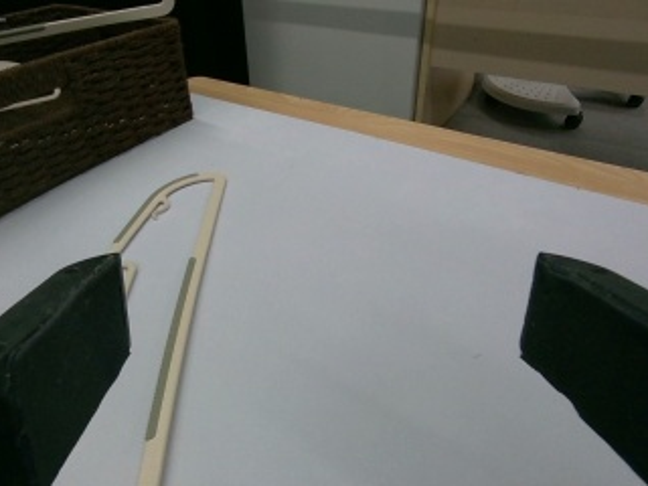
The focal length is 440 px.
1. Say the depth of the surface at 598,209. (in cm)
38.2 cm
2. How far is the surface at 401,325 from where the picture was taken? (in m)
0.295 m
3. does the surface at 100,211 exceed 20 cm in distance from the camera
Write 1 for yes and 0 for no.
1
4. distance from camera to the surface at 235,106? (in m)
0.577 m
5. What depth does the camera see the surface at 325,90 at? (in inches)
65.7 in
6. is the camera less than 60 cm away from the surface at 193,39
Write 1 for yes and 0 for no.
0
